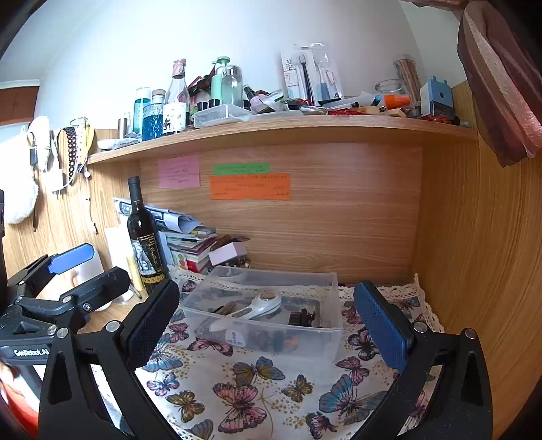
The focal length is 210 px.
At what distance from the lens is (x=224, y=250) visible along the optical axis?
1.583 ft

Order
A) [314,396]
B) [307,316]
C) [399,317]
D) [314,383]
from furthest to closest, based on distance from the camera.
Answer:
[307,316], [314,383], [314,396], [399,317]

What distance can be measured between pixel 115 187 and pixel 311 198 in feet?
1.755

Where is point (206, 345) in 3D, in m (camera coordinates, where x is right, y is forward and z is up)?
(-0.102, 0.307, -0.209)

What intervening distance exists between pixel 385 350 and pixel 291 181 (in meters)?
0.430

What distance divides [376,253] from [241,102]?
17.82 inches

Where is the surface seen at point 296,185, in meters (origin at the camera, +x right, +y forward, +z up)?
(0.070, 0.467, 0.088)

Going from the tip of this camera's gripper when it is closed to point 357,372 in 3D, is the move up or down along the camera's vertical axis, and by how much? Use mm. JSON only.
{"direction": "down", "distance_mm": 185}

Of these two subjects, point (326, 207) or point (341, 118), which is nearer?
point (341, 118)

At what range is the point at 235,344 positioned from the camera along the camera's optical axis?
305 mm

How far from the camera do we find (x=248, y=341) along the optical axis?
0.965ft

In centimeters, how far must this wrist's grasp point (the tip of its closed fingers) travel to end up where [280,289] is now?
33.5

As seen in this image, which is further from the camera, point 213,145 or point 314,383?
point 213,145

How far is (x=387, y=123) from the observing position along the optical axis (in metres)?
0.200

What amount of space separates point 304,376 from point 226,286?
0.274m

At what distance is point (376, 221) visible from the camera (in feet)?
1.435

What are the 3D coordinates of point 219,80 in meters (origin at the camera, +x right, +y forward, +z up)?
(-0.100, 0.366, 0.309)

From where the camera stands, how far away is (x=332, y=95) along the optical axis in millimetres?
356

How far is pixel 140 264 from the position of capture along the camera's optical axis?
0.405m

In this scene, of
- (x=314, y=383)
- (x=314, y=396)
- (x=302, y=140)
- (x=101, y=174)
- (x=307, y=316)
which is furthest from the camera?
(x=101, y=174)

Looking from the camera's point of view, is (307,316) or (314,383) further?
(307,316)

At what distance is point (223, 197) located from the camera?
525 mm

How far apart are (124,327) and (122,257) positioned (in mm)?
517

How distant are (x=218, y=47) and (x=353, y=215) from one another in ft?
1.912

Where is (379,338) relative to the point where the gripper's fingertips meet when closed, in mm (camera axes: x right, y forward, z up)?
(50, -56, -15)

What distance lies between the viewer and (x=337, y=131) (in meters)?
0.260

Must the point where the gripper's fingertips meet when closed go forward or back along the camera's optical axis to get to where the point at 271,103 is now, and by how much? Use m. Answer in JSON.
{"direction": "forward", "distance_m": 0.094}
